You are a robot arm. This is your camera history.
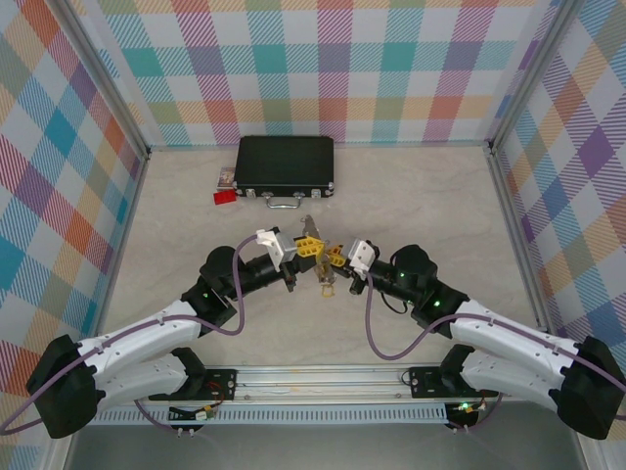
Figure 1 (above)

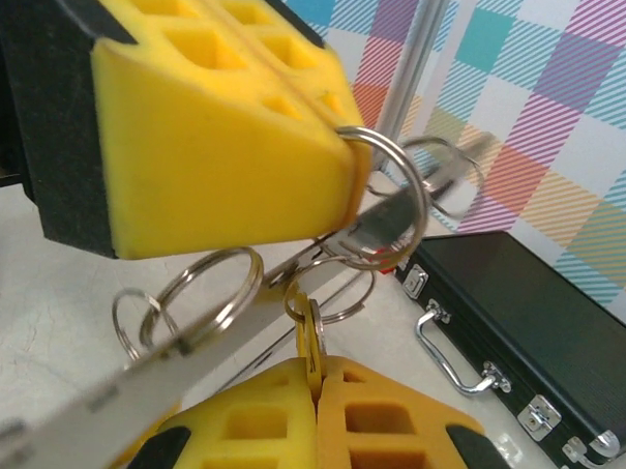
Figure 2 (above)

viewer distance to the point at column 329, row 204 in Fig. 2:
63 mm.
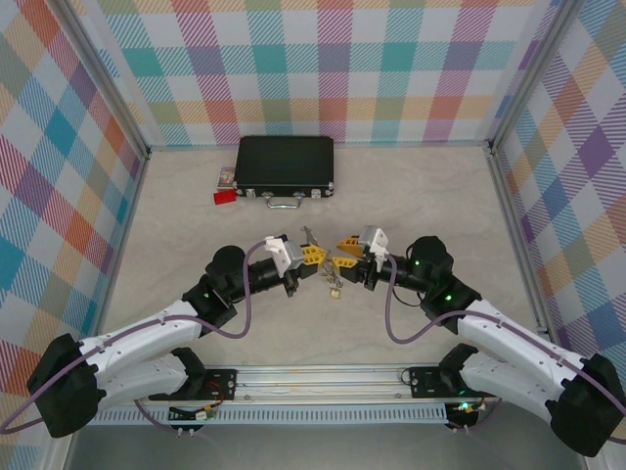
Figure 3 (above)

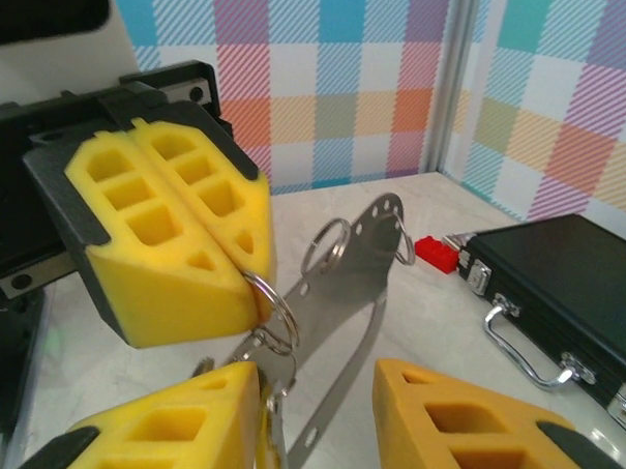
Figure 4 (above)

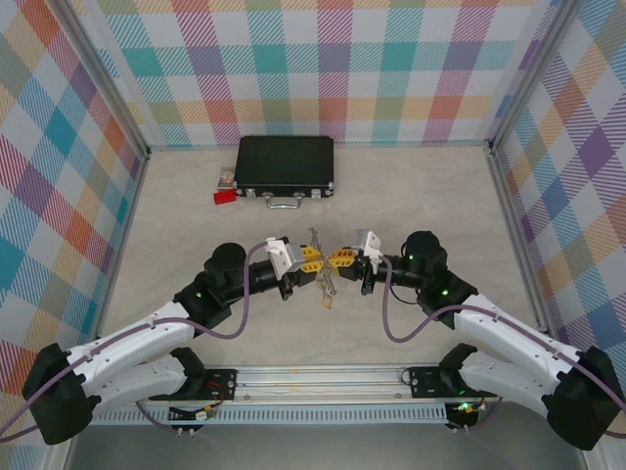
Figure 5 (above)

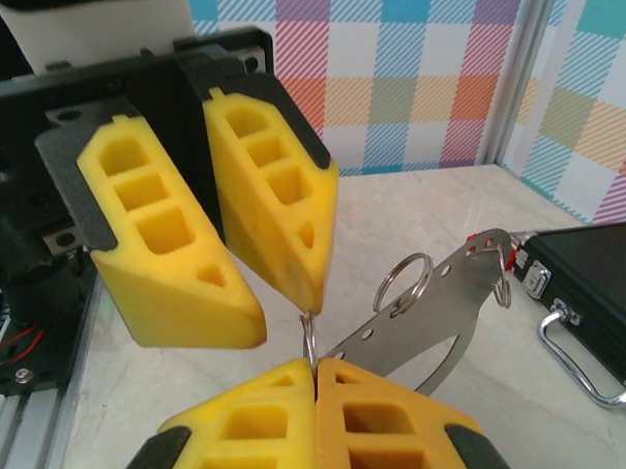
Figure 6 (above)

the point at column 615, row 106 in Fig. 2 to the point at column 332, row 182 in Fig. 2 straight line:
638 mm.
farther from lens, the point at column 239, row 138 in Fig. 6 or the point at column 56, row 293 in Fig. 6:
The point at column 56, row 293 in Fig. 6.
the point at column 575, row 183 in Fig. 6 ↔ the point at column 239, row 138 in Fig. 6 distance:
746 mm.
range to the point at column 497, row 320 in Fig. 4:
484 mm.
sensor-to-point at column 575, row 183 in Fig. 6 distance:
694 mm.
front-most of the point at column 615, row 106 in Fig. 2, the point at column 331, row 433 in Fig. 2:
The point at column 331, row 433 in Fig. 2.
